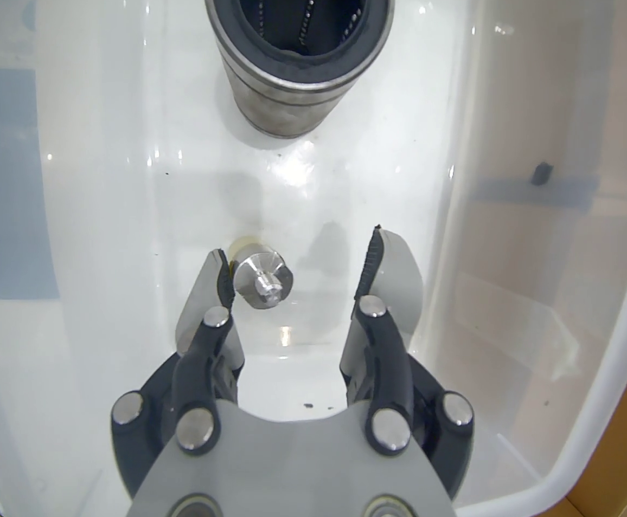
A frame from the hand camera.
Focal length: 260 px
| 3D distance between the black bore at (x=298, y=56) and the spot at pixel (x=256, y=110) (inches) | 1.4 |
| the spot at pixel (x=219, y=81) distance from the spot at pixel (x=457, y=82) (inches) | 5.1 |
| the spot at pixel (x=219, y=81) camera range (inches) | 4.8 |
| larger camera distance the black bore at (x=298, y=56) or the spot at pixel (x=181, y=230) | spot at pixel (x=181, y=230) |
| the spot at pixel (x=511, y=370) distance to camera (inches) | 4.7 |
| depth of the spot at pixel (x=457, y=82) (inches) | 5.6 |
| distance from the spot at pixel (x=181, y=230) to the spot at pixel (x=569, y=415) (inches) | 7.6 |
